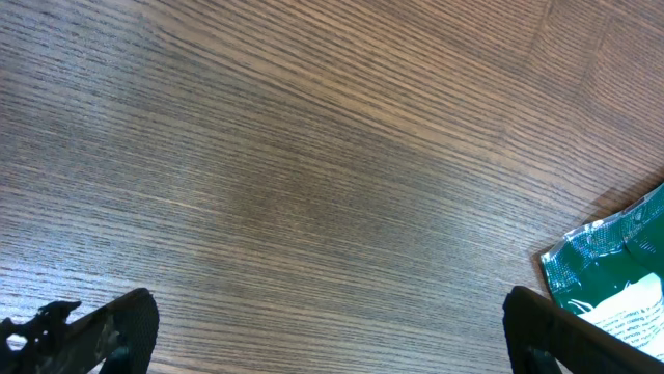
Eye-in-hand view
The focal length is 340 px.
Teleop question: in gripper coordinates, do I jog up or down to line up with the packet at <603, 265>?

It's down in the gripper's frame.

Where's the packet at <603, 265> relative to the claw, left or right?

The answer is right.

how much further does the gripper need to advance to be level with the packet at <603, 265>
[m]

Around 0.076 m forward.

